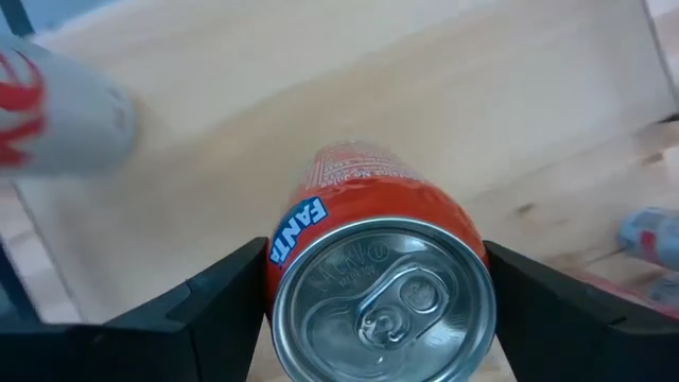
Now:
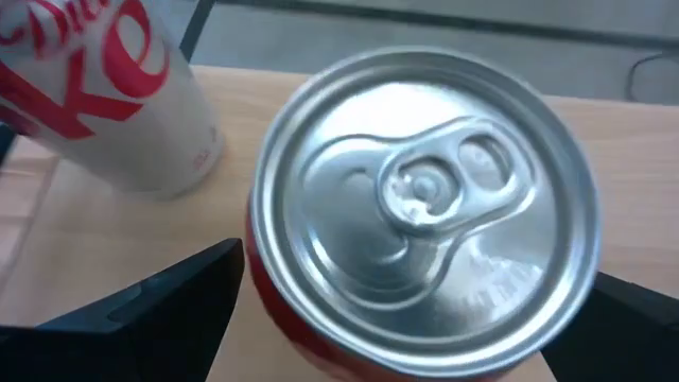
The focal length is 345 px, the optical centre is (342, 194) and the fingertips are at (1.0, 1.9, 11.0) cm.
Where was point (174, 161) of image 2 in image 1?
[103, 135]
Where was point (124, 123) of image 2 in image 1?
[47, 134]
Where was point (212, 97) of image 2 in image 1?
[83, 57]
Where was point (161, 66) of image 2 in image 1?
[32, 74]
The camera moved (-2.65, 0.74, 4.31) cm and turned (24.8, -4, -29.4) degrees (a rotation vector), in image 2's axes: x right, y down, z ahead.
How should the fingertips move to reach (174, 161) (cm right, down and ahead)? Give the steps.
In image 1: (103, 135)
Lens distortion: small, but the point shifts too little to triangulate reliably
Depth by eye: about 15.4 cm
Right of the camera = (x - centre x) * depth / focal length = (174 - 342) * 15.4 / 345 = -7.5 cm
Down from the camera = (y - centre y) * depth / focal length = (161 - 194) * 15.4 / 345 = -1.5 cm
From the fingertips = (right, down, depth) - fingertips = (-7.5, -1.5, 15.4) - (1.0, 1.9, 11.0) = (-8.5, -3.4, 4.4) cm
Between the fingers? no
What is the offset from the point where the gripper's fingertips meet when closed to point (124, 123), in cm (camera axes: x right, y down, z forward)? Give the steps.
In image 1: (47, 134)
Lens distortion: small, but the point shifts too little to triangulate reliably
Depth by eye: about 11.9 cm
Right of the camera = (x - centre x) * depth / focal length = (124 - 342) * 11.9 / 345 = -7.5 cm
Down from the camera = (y - centre y) * depth / focal length = (123 - 194) * 11.9 / 345 = -2.4 cm
From the fingertips = (right, down, depth) - fingertips = (-7.5, -2.4, 11.9) - (1.0, 1.9, 11.0) = (-8.5, -4.3, 0.9) cm
Between the fingers? no
